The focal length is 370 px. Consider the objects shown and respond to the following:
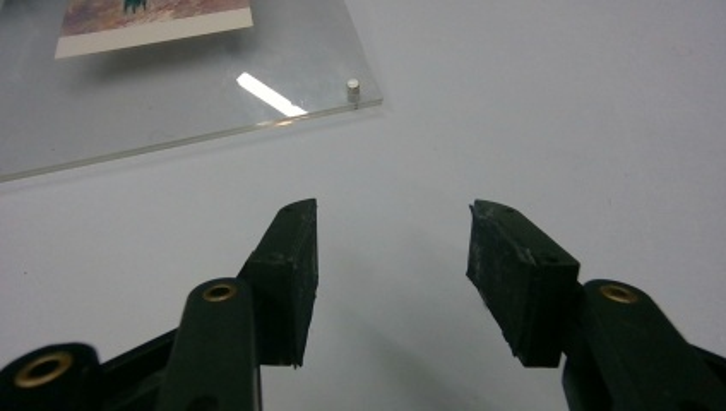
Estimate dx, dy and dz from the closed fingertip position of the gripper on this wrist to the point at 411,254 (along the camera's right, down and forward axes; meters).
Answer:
(0.013, 0.015, 0.052)

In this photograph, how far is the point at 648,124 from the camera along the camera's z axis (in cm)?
20.8

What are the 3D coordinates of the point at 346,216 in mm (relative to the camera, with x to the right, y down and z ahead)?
(-7, 6, 179)

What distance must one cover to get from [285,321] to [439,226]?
11.2 centimetres

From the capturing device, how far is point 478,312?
5.73 inches

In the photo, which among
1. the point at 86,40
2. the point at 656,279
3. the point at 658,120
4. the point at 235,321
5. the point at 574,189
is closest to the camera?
the point at 235,321

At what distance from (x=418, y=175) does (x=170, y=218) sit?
127 mm

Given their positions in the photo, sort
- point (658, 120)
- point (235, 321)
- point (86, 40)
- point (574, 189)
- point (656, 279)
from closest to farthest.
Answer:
point (235, 321) < point (656, 279) < point (574, 189) < point (658, 120) < point (86, 40)

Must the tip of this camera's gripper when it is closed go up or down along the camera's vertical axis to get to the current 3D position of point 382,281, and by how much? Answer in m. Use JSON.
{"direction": "down", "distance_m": 0.026}

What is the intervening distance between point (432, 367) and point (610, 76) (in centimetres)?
22.2

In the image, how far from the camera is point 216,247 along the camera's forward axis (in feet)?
0.56

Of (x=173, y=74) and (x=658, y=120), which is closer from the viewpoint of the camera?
(x=658, y=120)

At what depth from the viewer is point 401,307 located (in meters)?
0.15

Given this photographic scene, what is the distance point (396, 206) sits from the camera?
0.18 m

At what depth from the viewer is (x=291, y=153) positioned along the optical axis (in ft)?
0.69

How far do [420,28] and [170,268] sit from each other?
0.821 feet

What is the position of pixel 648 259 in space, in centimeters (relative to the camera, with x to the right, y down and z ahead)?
(12.1, 2.3, 15.6)

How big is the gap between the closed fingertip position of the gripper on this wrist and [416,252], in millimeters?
56

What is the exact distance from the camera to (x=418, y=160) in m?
0.20

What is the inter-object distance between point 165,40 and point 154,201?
0.13 meters

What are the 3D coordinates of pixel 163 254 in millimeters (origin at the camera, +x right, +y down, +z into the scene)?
(-91, 23, 170)

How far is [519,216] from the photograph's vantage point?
87mm

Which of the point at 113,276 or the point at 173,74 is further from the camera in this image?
the point at 173,74

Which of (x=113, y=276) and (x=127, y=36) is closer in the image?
(x=113, y=276)

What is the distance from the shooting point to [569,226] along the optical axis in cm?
16.9

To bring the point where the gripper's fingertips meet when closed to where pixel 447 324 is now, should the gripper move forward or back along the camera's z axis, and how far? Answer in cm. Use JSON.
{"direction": "forward", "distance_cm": 3.1}

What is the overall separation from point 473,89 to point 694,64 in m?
0.15
